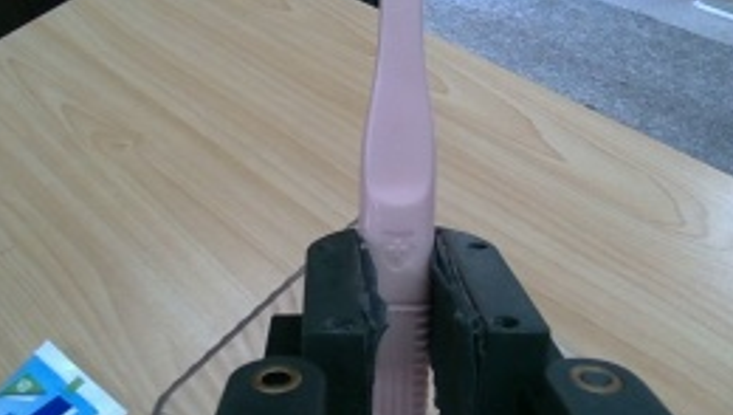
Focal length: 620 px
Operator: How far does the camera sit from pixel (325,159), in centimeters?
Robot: 35.9 cm.
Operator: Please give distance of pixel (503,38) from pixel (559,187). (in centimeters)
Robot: 111.4 cm.
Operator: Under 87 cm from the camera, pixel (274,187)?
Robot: Yes.
